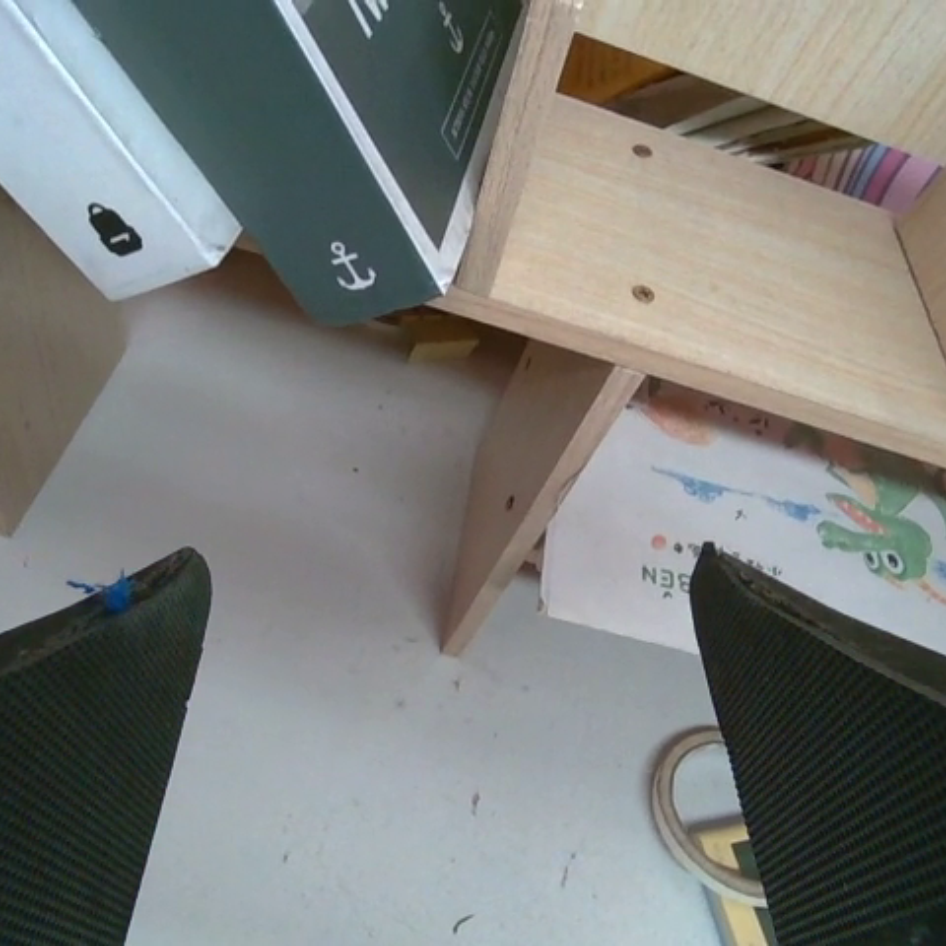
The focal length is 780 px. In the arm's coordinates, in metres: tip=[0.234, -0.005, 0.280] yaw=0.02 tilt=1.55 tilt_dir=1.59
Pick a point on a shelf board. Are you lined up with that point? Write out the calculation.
Shelf board: pixel (783, 310)
Where the gripper would land, going straight down: (298, 866)
Gap right in the image ≈ 0.131 m
Gap up in the image ≈ 0.142 m
Image right, in the arm's axes = (cos(yaw), sin(yaw)) = (cos(0.02), sin(0.02)) = (1.000, 0.020)
Image up, in the arm's axes = (-sin(yaw), cos(yaw)) = (-0.020, 1.000)
Move = gap right × image right + gap up × image up = 0.131 × (1.000, 0.020) + 0.142 × (-0.020, 1.000) = (0.128, 0.145) m
New position = tip + move = (0.234, -0.005) + (0.128, 0.145) = (0.362, 0.140) m
Length of the move = √(0.128² + 0.145²) = 0.193 m
Lined up (within 0.02 m)? 0.193 ≥ 0.02, so no
